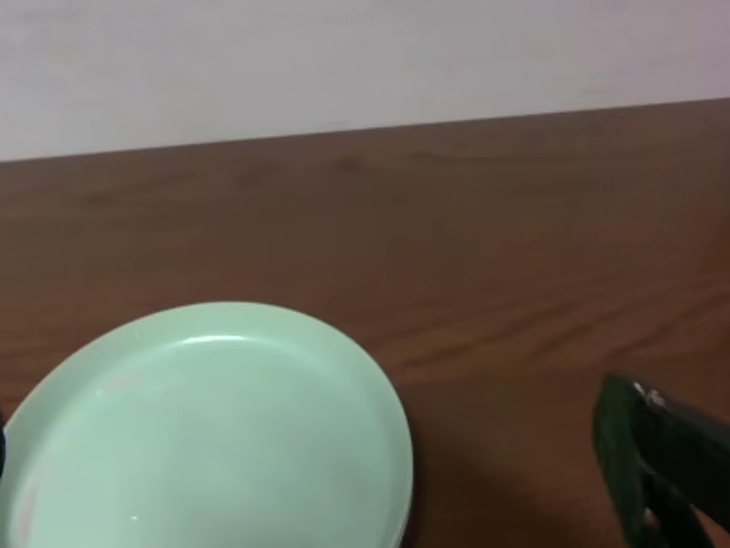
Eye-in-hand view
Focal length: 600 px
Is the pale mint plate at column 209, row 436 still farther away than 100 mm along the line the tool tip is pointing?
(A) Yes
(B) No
(A) Yes
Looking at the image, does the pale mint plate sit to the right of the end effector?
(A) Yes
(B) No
(B) No
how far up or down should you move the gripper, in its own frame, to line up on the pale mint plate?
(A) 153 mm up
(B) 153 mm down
(B) 153 mm down
